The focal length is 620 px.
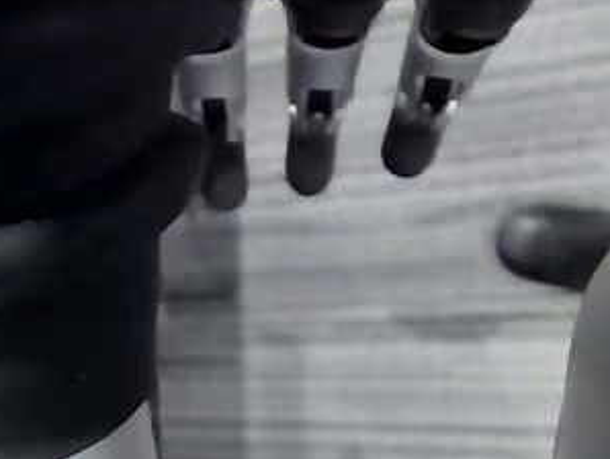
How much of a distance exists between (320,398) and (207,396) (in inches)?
5.15

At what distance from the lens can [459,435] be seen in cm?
57.4

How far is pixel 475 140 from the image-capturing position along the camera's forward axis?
58.5cm

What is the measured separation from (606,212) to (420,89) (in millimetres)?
458

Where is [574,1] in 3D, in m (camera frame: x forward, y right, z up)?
(0.560, 0.237, 0.199)

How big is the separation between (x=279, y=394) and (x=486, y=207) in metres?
0.281

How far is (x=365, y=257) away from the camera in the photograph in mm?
616

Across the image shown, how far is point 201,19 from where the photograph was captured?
0.204ft

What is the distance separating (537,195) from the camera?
563mm

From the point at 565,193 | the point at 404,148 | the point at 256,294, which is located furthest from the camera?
the point at 256,294

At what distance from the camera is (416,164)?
19.0 cm

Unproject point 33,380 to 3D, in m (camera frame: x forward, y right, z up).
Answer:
(0.062, -0.028, -0.016)

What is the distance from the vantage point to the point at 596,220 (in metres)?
0.543

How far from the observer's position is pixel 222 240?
2.205 feet

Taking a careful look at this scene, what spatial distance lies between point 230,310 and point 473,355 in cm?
25.8

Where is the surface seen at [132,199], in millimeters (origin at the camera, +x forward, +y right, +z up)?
(63, -17, 3)

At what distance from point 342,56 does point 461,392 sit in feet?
1.681

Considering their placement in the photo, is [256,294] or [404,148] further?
[256,294]

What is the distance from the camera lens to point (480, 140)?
583 millimetres

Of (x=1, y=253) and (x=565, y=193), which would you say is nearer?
(x=1, y=253)

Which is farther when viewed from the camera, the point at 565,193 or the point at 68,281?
the point at 565,193

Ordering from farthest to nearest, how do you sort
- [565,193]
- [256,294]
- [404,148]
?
[256,294] → [565,193] → [404,148]

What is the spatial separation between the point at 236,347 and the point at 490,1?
1.960ft
